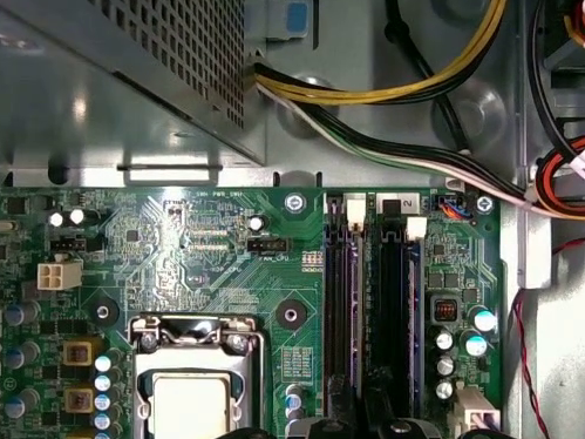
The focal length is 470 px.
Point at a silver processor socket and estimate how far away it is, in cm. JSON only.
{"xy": [197, 364], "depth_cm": 17.6}
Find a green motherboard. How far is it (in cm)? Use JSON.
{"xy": [73, 276], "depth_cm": 17.8}
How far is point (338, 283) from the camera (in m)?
0.160
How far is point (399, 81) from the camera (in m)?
0.188
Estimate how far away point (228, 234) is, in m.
0.182
